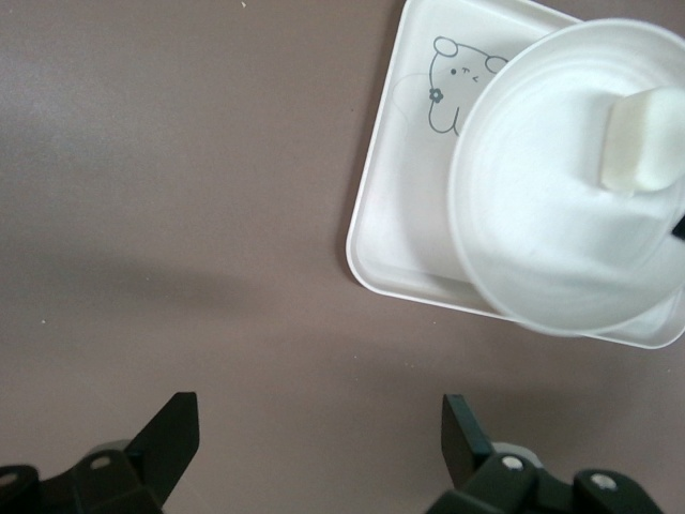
Operator: Please say if the tray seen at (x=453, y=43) is on the left or right of the tool.
Robot: right
Operator: After going 9 centimeters forward, am I still short of the tray?
Robot: yes
